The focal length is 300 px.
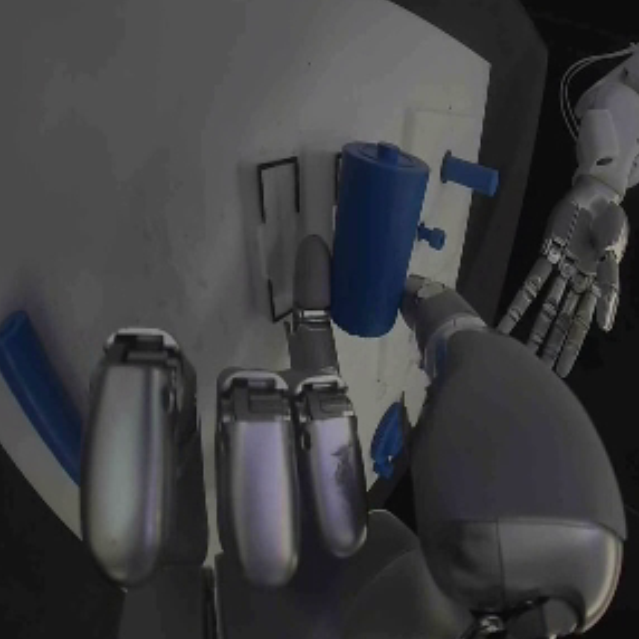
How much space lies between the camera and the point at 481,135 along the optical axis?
268 millimetres

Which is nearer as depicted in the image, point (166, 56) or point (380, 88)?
point (166, 56)

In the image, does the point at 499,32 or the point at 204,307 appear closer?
the point at 204,307

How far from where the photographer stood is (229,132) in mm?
107

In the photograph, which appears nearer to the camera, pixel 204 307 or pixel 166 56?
pixel 166 56

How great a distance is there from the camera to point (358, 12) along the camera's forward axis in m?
0.123

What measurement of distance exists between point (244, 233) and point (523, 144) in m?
0.524

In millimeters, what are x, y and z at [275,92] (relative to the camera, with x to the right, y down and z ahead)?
(-20, -76, 114)

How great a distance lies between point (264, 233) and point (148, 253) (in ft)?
0.151

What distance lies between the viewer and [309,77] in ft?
0.397

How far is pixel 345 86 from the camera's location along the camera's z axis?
5.31 inches

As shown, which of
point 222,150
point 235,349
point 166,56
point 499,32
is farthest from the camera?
point 499,32

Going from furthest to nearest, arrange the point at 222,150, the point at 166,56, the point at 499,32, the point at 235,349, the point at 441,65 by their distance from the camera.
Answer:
the point at 499,32
the point at 441,65
the point at 235,349
the point at 222,150
the point at 166,56

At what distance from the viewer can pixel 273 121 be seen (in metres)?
0.118

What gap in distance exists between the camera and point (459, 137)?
227 millimetres

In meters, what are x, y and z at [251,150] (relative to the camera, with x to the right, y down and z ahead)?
(-0.029, -0.055, 0.116)

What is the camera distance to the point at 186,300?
0.385 feet

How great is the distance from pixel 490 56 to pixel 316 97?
0.802 feet

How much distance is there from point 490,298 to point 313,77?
525 millimetres

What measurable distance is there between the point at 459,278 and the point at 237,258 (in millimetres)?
298

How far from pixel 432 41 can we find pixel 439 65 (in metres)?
0.018

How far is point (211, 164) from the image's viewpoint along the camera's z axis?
10.7cm

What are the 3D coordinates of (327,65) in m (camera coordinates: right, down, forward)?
(0.001, -0.096, 0.125)
